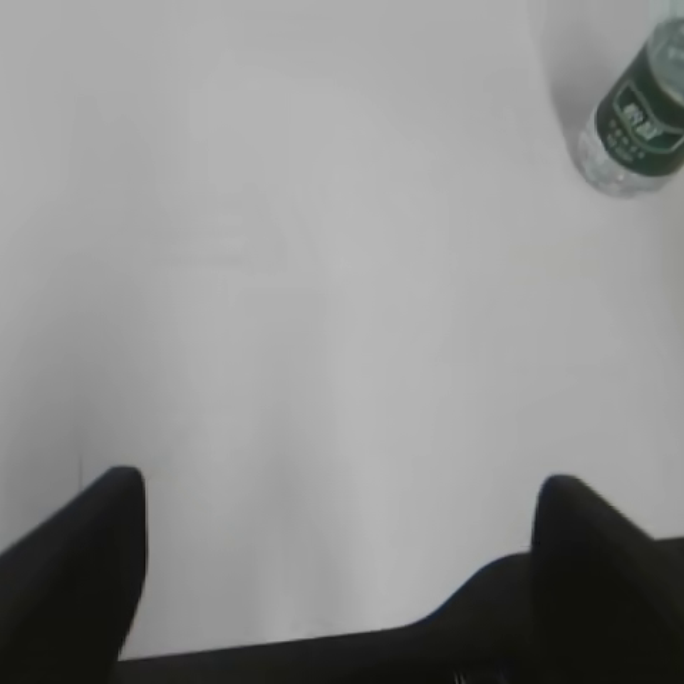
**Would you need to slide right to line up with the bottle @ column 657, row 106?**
Yes

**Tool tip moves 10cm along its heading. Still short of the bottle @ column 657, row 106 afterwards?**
Yes

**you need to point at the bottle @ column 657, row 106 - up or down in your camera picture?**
Up

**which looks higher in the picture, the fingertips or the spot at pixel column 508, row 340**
The spot at pixel column 508, row 340

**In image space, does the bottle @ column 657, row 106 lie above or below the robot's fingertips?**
Above

